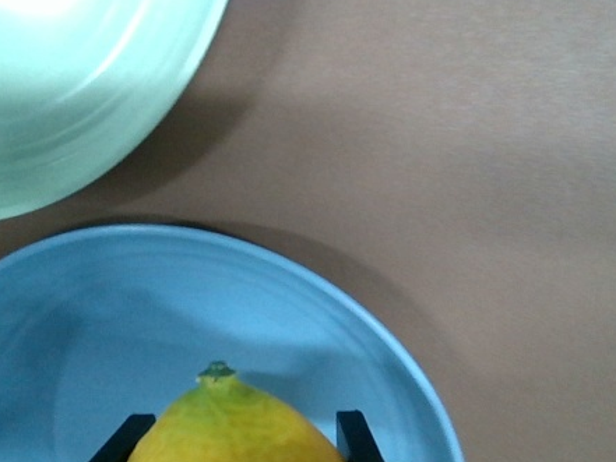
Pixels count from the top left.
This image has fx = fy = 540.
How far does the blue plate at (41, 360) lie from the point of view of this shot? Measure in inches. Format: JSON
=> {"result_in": 7}
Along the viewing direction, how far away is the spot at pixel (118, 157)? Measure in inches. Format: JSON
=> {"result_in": 6}
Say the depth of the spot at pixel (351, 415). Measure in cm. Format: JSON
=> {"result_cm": 15}
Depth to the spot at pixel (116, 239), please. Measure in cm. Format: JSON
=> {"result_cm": 17}
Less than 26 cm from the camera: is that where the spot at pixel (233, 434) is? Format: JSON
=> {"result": true}
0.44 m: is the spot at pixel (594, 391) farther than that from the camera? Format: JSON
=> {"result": false}
